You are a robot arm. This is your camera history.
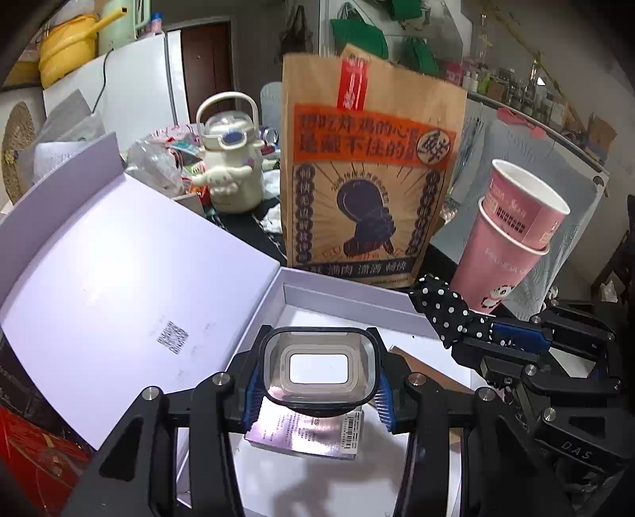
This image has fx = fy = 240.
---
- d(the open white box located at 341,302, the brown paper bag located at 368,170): 4.9 inches
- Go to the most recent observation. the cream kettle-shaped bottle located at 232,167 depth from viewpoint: 12.1 inches
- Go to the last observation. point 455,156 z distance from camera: 6.8 inches
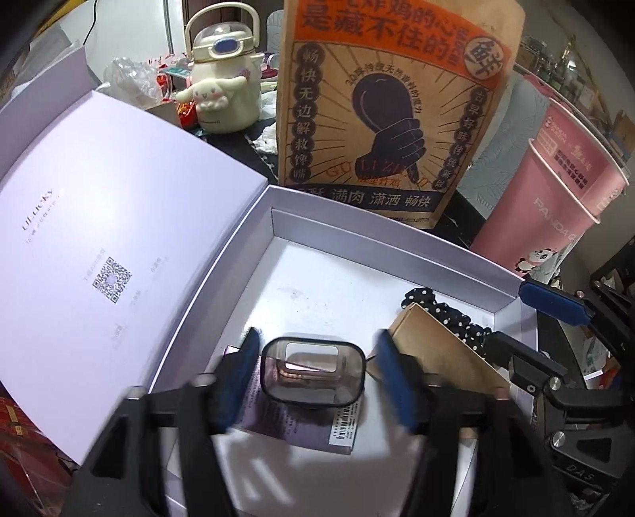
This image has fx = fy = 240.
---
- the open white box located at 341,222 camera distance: 6.5 inches
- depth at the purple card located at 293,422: 4.8 inches
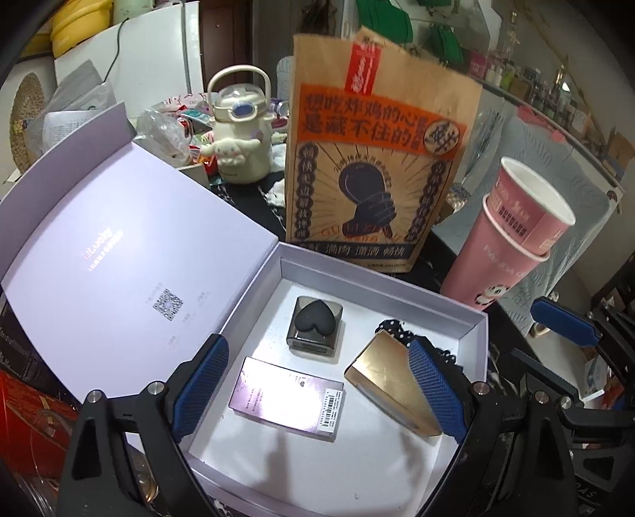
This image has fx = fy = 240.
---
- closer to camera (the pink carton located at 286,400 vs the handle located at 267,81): the pink carton
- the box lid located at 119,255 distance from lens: 5.9 inches
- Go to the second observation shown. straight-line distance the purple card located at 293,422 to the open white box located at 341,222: 5.2 inches
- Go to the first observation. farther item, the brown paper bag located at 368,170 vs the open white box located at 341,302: the open white box
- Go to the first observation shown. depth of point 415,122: 5.9 inches
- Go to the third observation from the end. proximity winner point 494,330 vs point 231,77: point 494,330
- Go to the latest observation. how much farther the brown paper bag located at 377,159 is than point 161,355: 1.4 inches
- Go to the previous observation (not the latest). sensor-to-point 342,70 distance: 4.0 inches
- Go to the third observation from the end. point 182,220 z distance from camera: 8.0 inches
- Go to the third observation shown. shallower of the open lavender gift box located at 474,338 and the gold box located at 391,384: the gold box
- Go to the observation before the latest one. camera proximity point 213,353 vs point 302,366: point 302,366
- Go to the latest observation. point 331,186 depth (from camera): 7.7 inches
